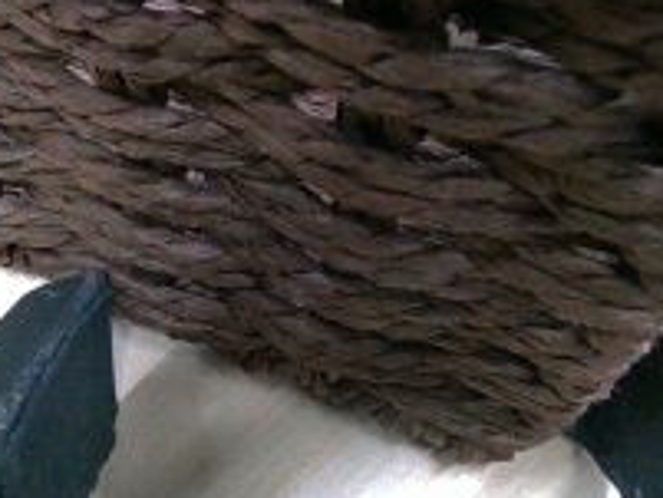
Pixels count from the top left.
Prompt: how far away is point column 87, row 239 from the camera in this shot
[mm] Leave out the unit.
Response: 86

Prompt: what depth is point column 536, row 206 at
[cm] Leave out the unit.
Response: 5.8

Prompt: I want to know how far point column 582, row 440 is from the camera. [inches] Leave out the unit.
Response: 4.1

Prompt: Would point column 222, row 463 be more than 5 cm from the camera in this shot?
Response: Yes.

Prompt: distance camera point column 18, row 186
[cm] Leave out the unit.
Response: 8.3

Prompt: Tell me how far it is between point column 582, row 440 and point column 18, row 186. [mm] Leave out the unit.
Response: 83

